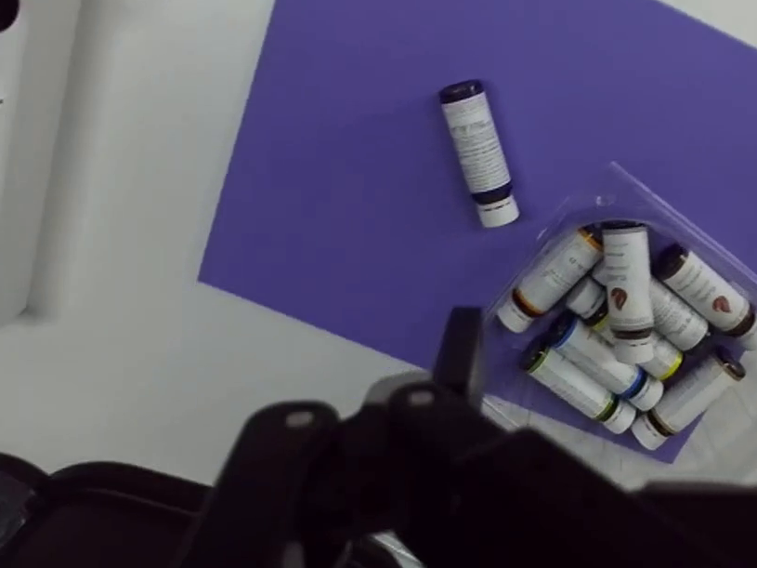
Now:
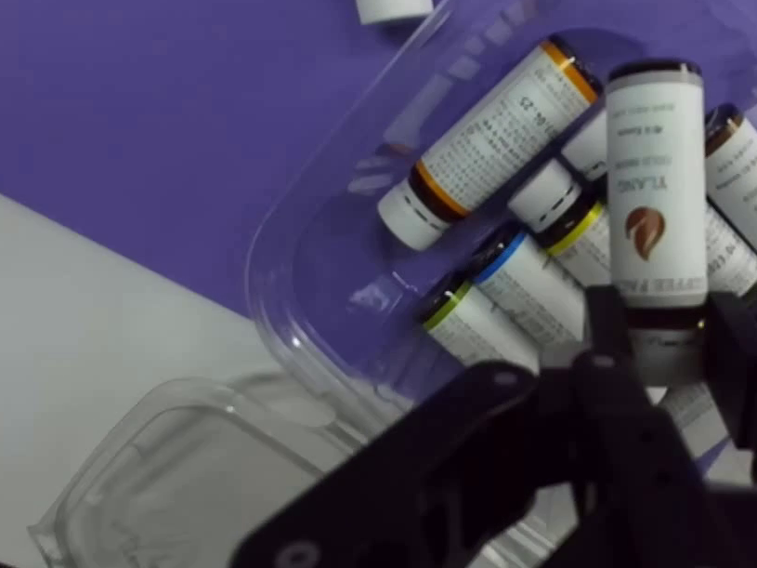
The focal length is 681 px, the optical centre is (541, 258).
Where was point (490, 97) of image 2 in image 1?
[552, 257]
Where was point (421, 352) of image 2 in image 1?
[527, 385]
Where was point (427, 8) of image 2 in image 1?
[516, 218]
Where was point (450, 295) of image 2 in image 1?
[541, 353]
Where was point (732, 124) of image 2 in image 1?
[683, 257]
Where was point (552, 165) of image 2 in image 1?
[589, 284]
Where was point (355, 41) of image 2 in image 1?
[475, 225]
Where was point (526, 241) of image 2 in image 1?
[578, 323]
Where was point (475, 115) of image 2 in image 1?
[544, 267]
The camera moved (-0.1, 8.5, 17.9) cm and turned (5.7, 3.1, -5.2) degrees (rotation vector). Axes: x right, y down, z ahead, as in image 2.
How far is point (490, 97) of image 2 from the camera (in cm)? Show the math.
In image 1: (552, 257)
Lens distortion: small
Without the rotation = (552, 257) rotated by (-5.7, -3.1, 5.2) degrees = (512, 324)
Shift in y = 324 - 97 = 227 px
Pixels from centre = 324 - 258 = 66 px
Depth = (focal length * move down - pixels from centre * move ahead) / shift = (681 * 8.5 - 66 * 17.9) / 227 = (5788.5 - 1181.4) / 227 = 4607.1 / 227 = 20.3 cm
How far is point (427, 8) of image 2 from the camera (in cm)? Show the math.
In image 1: (516, 218)
Lens distortion: small
Without the rotation = (516, 218) rotated by (-5.7, -3.1, 5.2) degrees = (480, 282)
Shift in y = 282 - 8 = 274 px
Pixels from centre = 282 - 258 = 24 px
Depth = (focal length * move down - pixels from centre * move ahead) / shift = (681 * 8.5 - 24 * 17.9) / 274 = (5788.5 - 429.6) / 274 = 5358.9 / 274 = 19.6 cm
